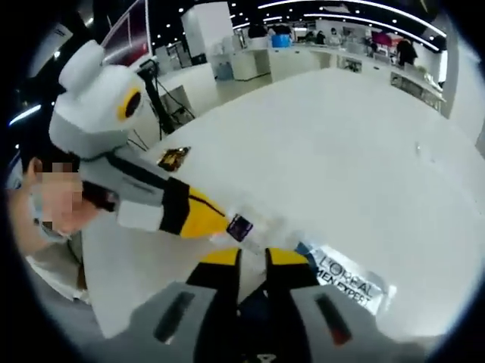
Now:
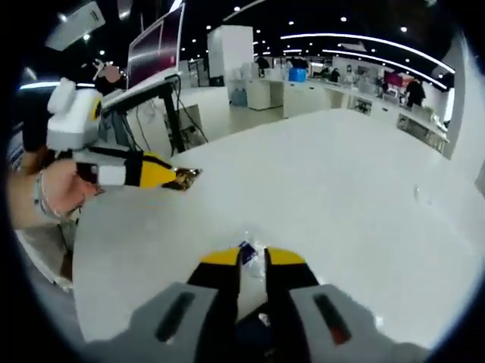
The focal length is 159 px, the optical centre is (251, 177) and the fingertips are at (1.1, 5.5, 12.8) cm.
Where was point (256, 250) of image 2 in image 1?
[252, 223]
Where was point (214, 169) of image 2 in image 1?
[204, 145]
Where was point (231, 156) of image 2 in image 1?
[219, 128]
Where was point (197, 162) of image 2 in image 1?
[185, 141]
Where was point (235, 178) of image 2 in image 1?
[225, 149]
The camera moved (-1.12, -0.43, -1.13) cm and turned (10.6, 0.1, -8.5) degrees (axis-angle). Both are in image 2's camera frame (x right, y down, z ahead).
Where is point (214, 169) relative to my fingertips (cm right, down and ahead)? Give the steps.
Match in image 1: (204, 145)
Lens distortion: small
Without the rotation = (204, 145) rotated by (-10.6, -0.1, 8.5) degrees = (208, 168)
Parallax in x = 208 - 214 = -6 px, too small to triangulate
Estimated depth ≈ 28.4 cm
Right of the camera ≈ -6.7 cm
Down from the camera ≈ -1.6 cm
From the fingertips = (right, down, depth) - fingertips = (-6.7, -1.6, 28.4) - (1.1, 5.5, 12.8) = (-7.8, -7.1, 15.6) cm
Would closing now pinch that exact spot? no
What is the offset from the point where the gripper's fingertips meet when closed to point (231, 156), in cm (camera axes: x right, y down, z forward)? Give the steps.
Match in image 1: (219, 128)
Lens distortion: small
Without the rotation = (219, 128) rotated by (-10.6, -0.1, 8.5) degrees = (225, 155)
Parallax in x = 225 - 231 = -6 px, too small to triangulate
Estimated depth ≈ 31.5 cm
Right of the camera = (x - centre x) · depth / focal length = (231 - 251) · 31.5 / 159 = -4.0 cm
Down from the camera = (y - centre y) · depth / focal length = (156 - 177) · 31.5 / 159 = -4.2 cm
From the fingertips = (right, down, depth) - fingertips = (-4.0, -4.2, 31.5) - (1.1, 5.5, 12.8) = (-5.1, -9.7, 18.7) cm
Would closing now pinch that exact spot? no
